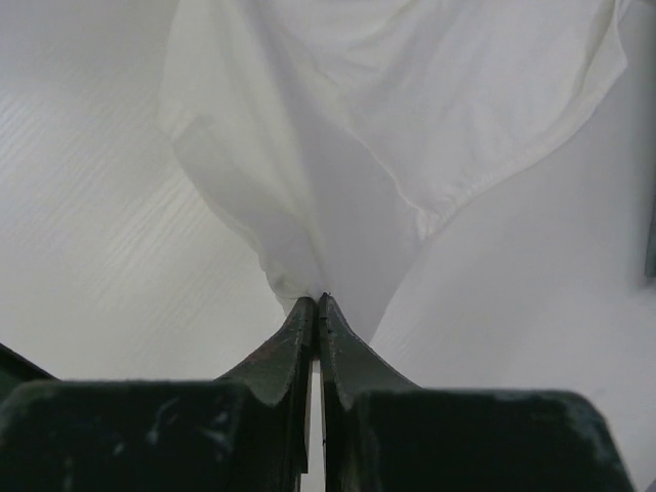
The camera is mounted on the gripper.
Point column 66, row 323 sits 27cm from the camera.
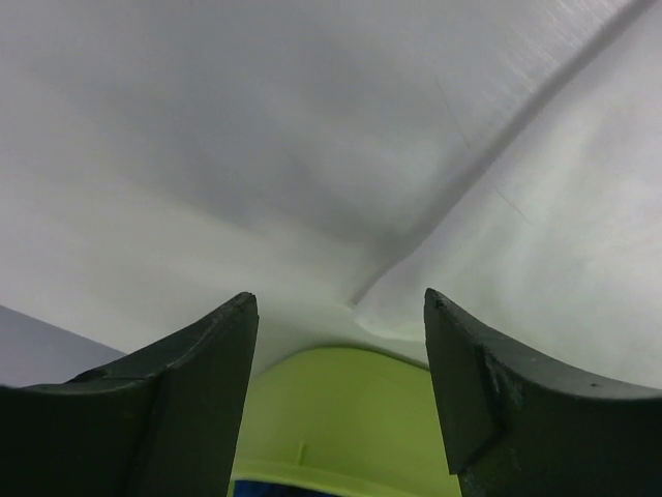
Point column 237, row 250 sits 19cm from the camera.
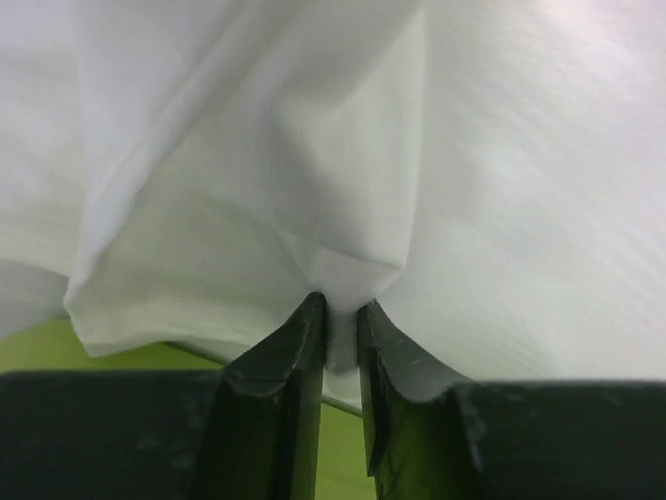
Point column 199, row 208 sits 13cm from the camera.
